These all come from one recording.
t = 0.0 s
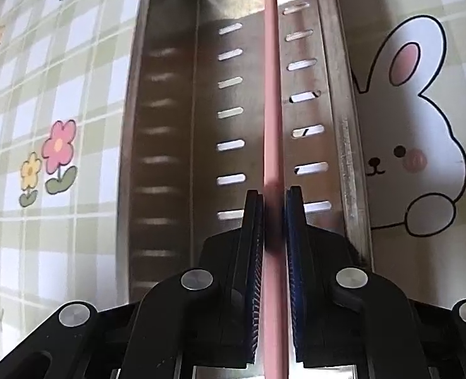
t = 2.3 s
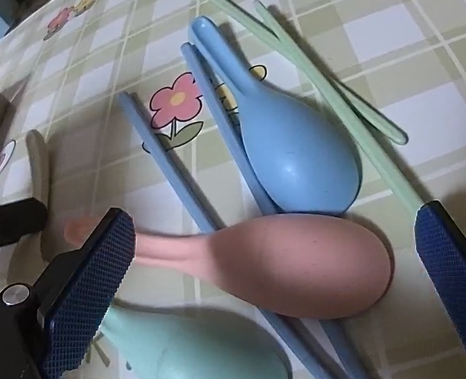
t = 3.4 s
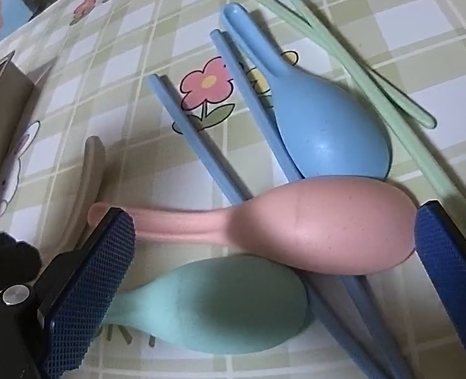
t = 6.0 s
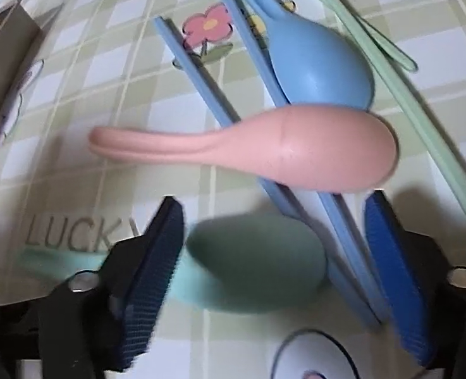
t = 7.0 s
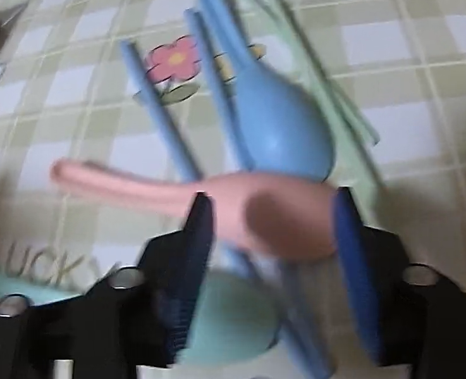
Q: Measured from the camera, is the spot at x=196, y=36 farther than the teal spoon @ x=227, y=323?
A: Yes
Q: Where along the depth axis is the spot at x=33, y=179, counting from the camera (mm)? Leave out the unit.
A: 213
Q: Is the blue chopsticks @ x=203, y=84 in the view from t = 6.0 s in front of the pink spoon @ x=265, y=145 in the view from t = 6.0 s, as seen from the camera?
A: No
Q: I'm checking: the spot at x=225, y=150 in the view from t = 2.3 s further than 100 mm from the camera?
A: Yes
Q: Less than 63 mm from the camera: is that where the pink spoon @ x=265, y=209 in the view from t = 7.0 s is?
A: No
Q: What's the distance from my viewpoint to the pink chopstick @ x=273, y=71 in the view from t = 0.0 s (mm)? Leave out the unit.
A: 146
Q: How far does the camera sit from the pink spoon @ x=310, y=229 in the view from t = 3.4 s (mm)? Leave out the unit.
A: 129
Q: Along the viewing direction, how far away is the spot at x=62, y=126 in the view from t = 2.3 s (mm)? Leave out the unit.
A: 263
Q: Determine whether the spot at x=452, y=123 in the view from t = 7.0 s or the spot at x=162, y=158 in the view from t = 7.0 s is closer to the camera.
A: spot at x=452, y=123 in the view from t = 7.0 s
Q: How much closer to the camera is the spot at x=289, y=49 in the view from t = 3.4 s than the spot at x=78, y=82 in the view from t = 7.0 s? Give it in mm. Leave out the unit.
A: 40
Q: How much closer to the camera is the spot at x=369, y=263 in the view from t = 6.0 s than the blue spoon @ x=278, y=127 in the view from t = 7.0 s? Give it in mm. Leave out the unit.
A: 41
